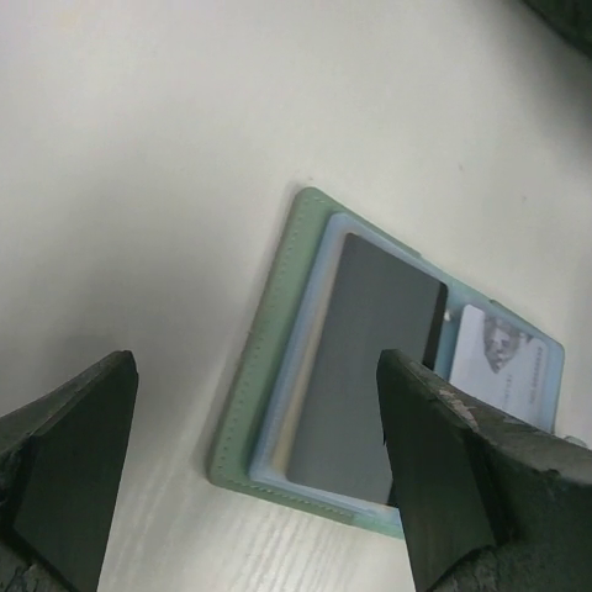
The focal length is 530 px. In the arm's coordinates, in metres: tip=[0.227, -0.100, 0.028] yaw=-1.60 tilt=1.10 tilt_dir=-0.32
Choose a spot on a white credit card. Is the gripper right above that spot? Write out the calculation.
White credit card: at (500, 363)
Going straight down, the gripper lands at: (223, 365)
Offset right in the image ≈ 0.119 m
Offset up in the image ≈ 0.001 m
Image right, in the arm's axes = (cos(yaw), sin(yaw)) = (cos(-1.60), sin(-1.60)) = (-0.029, -1.000)
Image up, in the arm's axes = (-sin(yaw), cos(yaw)) = (1.000, -0.029)
Move = offset right × image right + offset up × image up = 0.119 × (-0.029, -1.000) + 0.001 × (1.000, -0.029) = (-0.002, -0.119) m
Target = tip + move = (0.227, -0.100) + (-0.002, -0.119) = (0.225, -0.219) m
Distance to move = √((-0.002)² + (-0.119)²) = 0.119 m
Lined up (within 0.02 m)? 0.119 ≥ 0.02, so no
